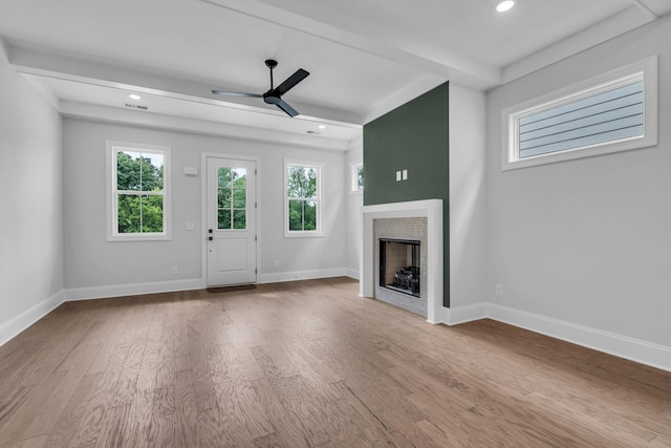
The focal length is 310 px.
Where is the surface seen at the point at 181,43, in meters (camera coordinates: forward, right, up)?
(3.17, -1.55, 1.82)

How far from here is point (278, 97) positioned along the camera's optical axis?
3598mm

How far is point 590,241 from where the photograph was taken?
2.99 meters

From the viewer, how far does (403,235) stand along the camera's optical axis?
179 inches

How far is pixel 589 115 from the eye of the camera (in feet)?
10.0

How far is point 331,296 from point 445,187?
2.48 metres

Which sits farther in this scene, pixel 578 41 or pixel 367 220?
pixel 367 220

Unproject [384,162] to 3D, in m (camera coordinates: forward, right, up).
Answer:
(4.77, 0.74, 0.94)

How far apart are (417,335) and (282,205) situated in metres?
3.97

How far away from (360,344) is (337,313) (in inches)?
42.9

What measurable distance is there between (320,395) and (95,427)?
4.34 feet

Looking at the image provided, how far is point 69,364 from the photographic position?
2635 millimetres

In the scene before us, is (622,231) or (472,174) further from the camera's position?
(472,174)

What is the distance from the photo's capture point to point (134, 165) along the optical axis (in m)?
5.28

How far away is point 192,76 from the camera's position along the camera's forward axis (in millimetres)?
3865

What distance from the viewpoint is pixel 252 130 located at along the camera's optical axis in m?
5.85

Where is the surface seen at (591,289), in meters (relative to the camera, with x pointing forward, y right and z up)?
(2.98, 2.44, -0.62)

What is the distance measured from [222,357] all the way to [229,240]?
3373 millimetres

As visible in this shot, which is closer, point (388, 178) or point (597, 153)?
point (597, 153)

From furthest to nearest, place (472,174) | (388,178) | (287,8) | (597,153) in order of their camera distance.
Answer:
(388,178) → (472,174) → (597,153) → (287,8)

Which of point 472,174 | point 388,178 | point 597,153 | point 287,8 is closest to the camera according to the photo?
point 287,8

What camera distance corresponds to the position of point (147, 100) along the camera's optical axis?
4.46 metres

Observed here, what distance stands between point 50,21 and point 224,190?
332 cm
